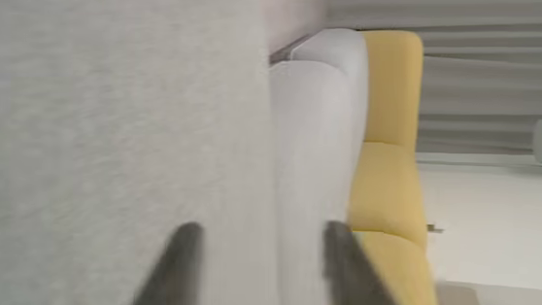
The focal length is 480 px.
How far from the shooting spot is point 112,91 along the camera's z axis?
16.2cm

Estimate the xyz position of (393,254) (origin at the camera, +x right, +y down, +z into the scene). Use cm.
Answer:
(42.4, 35.2, 162.3)

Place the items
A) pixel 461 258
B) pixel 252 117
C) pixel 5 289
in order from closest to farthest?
1. pixel 5 289
2. pixel 252 117
3. pixel 461 258

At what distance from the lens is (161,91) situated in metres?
0.194

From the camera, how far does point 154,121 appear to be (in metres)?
0.188

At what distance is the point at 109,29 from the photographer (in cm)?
16.0

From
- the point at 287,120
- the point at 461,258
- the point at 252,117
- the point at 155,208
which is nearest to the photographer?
the point at 155,208

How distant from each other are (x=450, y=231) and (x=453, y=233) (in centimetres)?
2.5

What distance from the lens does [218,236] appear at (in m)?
0.257

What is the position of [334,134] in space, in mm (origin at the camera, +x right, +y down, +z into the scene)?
(151, -39, 1140)

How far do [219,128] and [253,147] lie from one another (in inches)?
2.93

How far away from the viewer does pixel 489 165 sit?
3469mm

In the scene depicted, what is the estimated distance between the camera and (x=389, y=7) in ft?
11.634

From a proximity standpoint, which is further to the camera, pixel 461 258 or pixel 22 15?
pixel 461 258

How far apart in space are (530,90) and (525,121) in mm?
231

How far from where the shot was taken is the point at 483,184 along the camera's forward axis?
308.2cm

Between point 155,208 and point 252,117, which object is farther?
point 252,117

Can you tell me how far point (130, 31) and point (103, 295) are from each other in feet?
0.306

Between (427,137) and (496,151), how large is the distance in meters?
0.525

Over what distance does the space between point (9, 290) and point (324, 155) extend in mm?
867

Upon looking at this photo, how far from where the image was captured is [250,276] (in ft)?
1.049

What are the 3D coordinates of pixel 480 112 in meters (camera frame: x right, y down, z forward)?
(1.561, -0.292, 3.618)

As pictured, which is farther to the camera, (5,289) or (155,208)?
(155,208)
